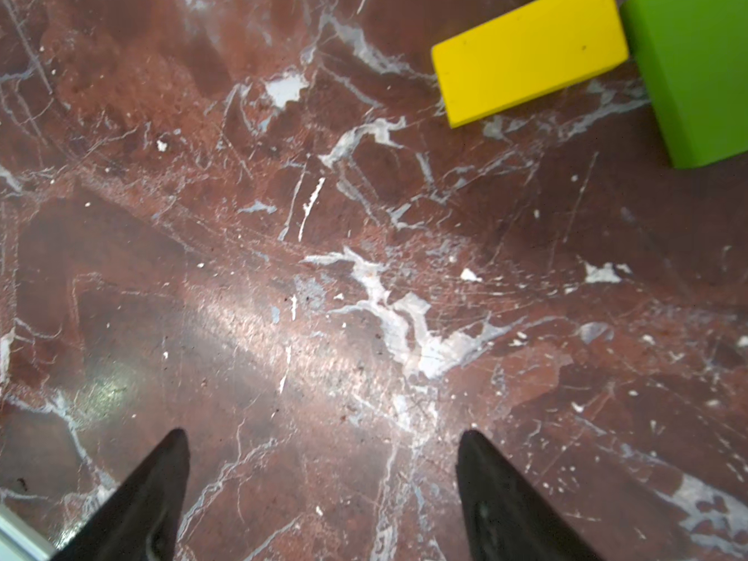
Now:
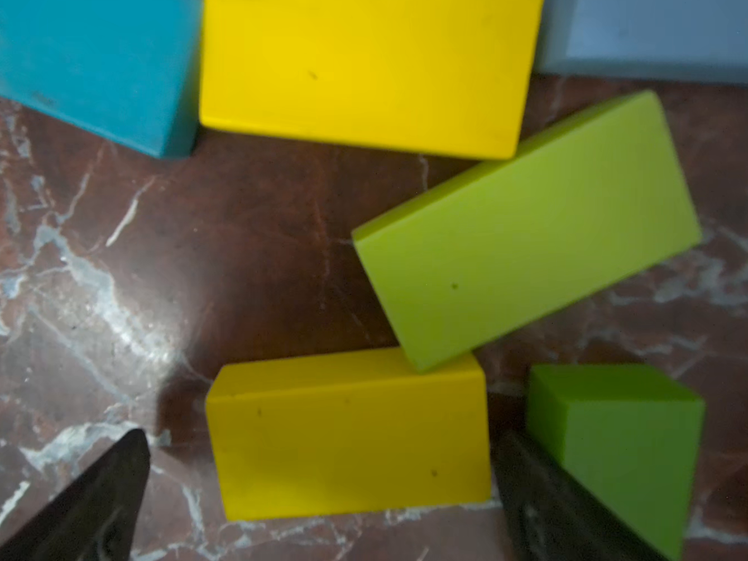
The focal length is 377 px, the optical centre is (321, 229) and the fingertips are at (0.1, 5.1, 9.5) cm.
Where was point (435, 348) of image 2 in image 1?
out of view
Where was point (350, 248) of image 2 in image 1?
out of view
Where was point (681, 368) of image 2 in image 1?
out of view
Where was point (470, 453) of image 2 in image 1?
[607, 26]
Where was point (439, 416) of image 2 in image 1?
[580, 8]
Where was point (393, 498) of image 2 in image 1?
[560, 76]
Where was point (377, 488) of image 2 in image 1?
[548, 71]
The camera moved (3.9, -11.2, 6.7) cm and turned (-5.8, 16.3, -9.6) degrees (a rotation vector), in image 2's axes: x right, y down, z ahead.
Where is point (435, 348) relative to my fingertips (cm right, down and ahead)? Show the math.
Same point in image 1: out of view, so can't triangulate
Depth by eye ≈ 7.8 cm
Right of the camera ≈ 2.4 cm
Down from the camera ≈ 2.3 cm
From the fingertips = (right, down, depth) - fingertips = (2.4, 2.3, 7.8) - (0.1, 5.1, 9.5) = (2.3, -2.8, -1.7) cm
Would the fingertips close on that exact spot? no
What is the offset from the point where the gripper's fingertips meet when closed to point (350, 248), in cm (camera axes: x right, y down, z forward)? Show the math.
Same point in image 1: out of view, so can't triangulate
Depth by eye ≈ 9.1 cm
Right of the camera = (x - centre x) × depth / focal length = (350 - 321) × 9.1 / 377 = 0.7 cm
Down from the camera = (y - centre y) × depth / focal length = (248 - 229) × 9.1 / 377 = 0.5 cm
From the fingertips = (right, down, depth) - fingertips = (0.7, 0.5, 9.1) - (0.1, 5.1, 9.5) = (0.6, -4.6, -0.4) cm
Would the fingertips close on that exact spot? no
